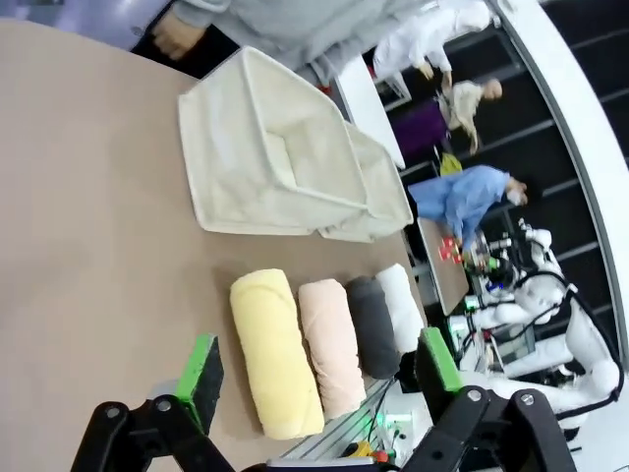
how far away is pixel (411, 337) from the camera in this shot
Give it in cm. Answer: It's about 81.1 cm away.
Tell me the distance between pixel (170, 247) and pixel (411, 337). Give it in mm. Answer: 619 mm
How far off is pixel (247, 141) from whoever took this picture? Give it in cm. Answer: 40.5 cm.
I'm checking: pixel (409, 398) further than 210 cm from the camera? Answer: nope
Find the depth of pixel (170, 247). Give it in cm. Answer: 39.6 cm, roughly.
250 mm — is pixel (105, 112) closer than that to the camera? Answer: nope
